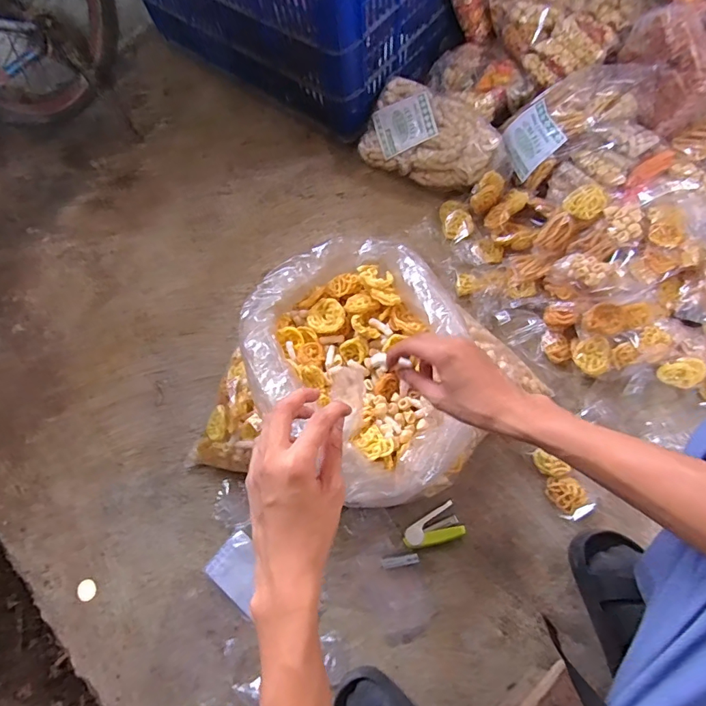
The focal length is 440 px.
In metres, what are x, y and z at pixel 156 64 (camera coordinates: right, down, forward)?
(-0.437, -0.639, 0.976)

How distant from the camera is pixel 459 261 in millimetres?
760

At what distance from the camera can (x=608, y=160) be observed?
0.712m

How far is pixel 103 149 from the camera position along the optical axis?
907mm

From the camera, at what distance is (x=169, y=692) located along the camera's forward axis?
1.930ft

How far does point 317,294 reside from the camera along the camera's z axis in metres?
0.664

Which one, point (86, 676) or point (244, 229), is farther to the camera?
point (244, 229)

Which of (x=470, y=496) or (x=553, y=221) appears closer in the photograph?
(x=470, y=496)

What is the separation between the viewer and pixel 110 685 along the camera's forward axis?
1.948 feet

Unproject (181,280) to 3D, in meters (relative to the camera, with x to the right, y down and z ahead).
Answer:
(-0.308, -0.130, 0.790)

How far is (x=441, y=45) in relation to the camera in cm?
87.4

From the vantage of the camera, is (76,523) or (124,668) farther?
(76,523)

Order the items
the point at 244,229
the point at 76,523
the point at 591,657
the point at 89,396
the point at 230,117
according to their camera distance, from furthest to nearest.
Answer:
the point at 230,117 → the point at 244,229 → the point at 89,396 → the point at 76,523 → the point at 591,657

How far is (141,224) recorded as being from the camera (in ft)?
2.745

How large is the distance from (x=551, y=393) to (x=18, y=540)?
0.837 meters

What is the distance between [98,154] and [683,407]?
1158 millimetres

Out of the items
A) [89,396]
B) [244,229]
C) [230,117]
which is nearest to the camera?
[89,396]

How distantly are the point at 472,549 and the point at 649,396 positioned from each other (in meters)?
0.368

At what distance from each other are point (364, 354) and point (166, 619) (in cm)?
46.4

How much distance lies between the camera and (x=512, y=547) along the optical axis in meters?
0.631

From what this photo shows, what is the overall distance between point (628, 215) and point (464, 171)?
269 millimetres

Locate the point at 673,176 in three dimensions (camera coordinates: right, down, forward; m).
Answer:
(0.494, -0.272, 0.679)

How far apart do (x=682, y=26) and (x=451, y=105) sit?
1.075 ft
